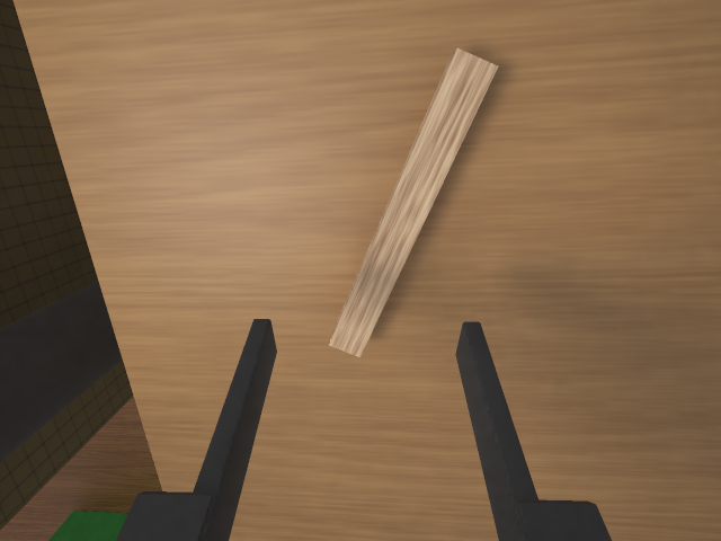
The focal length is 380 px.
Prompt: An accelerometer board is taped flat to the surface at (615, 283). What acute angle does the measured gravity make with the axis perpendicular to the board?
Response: 0°.

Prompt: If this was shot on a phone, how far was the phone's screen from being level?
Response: 21°.

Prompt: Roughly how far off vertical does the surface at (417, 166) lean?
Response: 90°.

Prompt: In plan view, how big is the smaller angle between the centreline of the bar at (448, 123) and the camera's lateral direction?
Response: 68°.

